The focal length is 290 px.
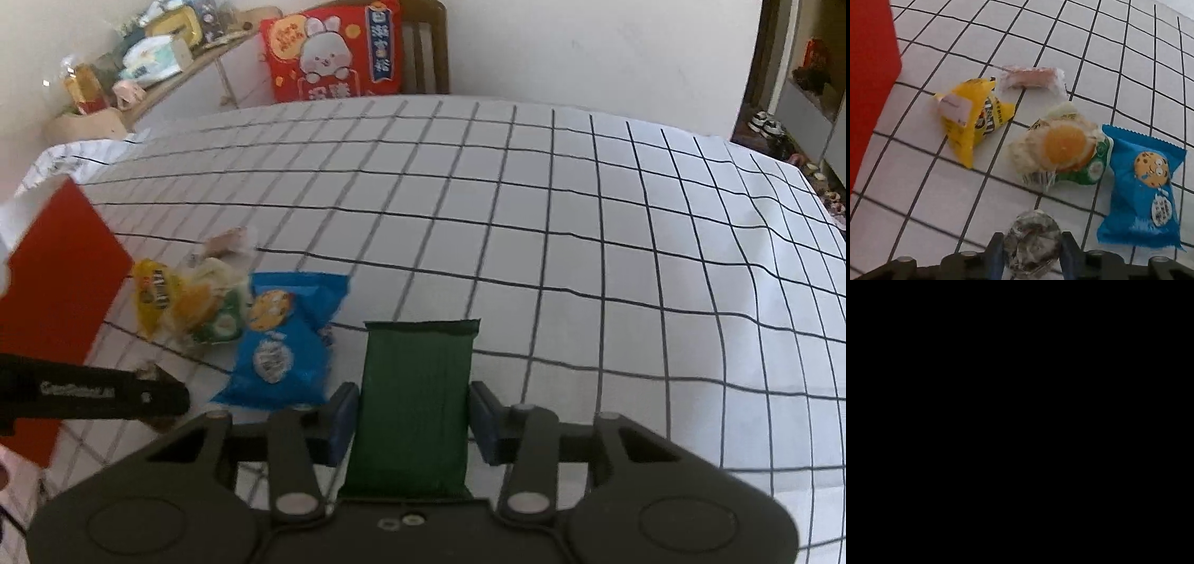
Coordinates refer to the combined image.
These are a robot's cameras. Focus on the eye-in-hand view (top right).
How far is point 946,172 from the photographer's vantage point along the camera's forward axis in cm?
19.0

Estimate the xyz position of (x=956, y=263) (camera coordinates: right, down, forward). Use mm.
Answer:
(-22, 40, 88)

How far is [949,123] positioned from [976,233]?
0.073 m

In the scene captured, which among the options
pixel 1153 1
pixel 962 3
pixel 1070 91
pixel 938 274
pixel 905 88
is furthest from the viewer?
pixel 1153 1

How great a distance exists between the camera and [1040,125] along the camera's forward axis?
0.187 metres

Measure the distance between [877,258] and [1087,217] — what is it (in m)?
0.140

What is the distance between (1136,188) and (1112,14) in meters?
0.232

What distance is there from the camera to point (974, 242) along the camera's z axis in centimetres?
17.0

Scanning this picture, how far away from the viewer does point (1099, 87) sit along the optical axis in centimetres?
25.0

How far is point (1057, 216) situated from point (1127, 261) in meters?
0.059

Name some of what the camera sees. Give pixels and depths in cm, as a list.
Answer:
- counter [1152,58]: 28.5 cm

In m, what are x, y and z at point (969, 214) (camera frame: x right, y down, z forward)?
(-0.034, 0.046, 0.179)

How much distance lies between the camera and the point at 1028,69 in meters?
0.228

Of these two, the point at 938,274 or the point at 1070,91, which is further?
the point at 1070,91

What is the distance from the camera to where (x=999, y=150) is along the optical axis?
205 millimetres

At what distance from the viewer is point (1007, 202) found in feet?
0.613

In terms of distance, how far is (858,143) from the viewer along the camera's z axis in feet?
0.575

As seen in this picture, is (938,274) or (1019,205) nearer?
(938,274)
